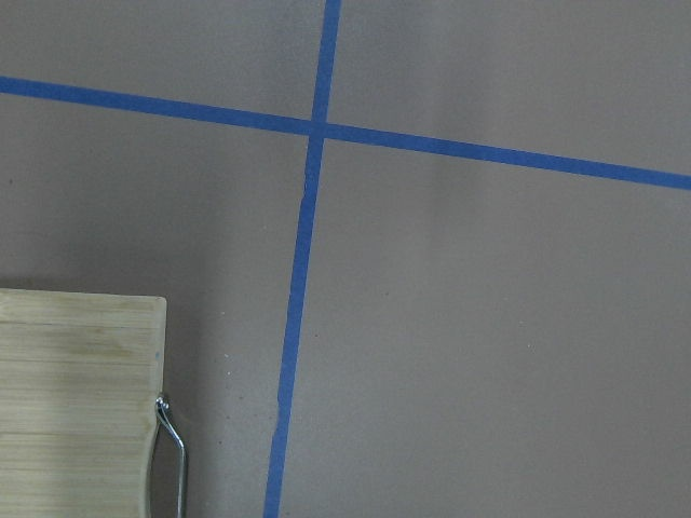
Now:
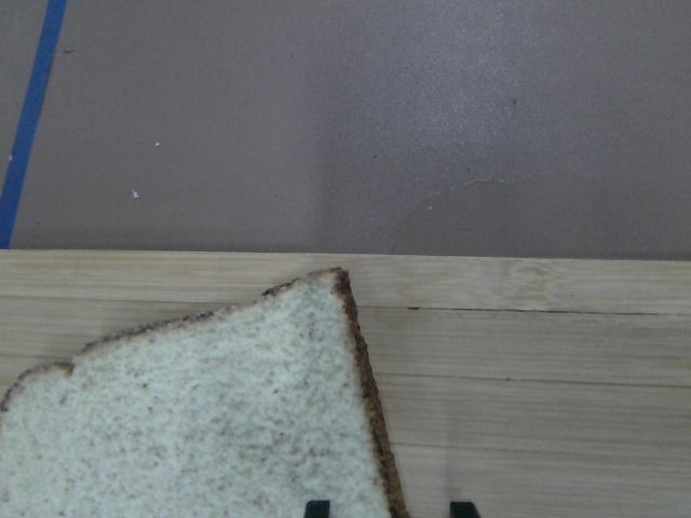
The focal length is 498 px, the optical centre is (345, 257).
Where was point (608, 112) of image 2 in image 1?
[73, 193]
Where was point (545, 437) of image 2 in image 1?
out of view
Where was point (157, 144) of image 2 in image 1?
out of view
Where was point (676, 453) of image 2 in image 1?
[62, 394]
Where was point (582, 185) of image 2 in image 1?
[52, 239]
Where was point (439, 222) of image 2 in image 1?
out of view
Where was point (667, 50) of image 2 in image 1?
[114, 154]
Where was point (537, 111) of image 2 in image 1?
[28, 188]
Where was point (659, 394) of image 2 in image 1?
[57, 365]
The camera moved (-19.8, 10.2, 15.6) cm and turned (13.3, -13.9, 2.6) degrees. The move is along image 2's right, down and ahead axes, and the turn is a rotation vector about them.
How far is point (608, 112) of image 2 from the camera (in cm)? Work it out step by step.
In image 1: (73, 193)
Lens distortion: small
Corrected for the turn = (73, 193) rotated by (-13.3, 13.9, -2.6) degrees = (214, 319)
Disparity in x = 214 - 608 = -394 px
Pixels from centre = 214 - 345 = -131 px
Depth = (focal length × move right - pixels from centre × move ahead) / disparity = (498 × (-19.8) - (-131) × 15.6) / (-394) = (-9860.4 - (-2043.6)) / (-394) = -7816.8 / (-394) = 19.8 cm
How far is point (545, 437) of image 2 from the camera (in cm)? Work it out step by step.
In image 1: out of view, so can't triangulate
Depth ≈ 16.2 cm
